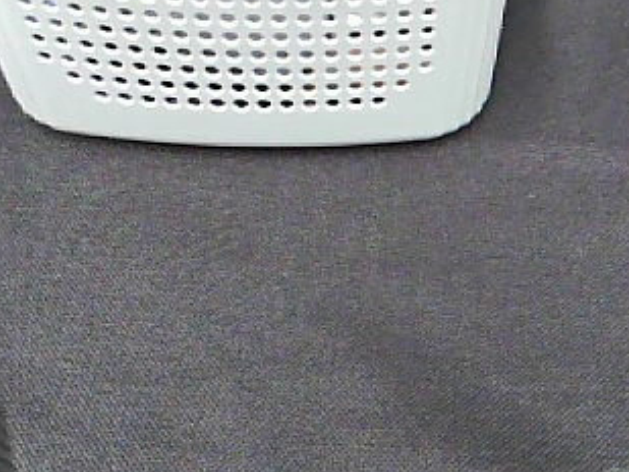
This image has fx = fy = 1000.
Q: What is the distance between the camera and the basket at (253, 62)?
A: Depth: 42.3 cm.
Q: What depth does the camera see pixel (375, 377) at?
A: The camera is 40.1 cm from pixel (375, 377).
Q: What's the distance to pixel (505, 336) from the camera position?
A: Its depth is about 40.9 cm.
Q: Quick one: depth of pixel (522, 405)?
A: Approximately 39.0 cm.
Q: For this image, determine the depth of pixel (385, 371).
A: Estimated at 40.2 cm.
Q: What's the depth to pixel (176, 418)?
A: That's 39.5 cm.
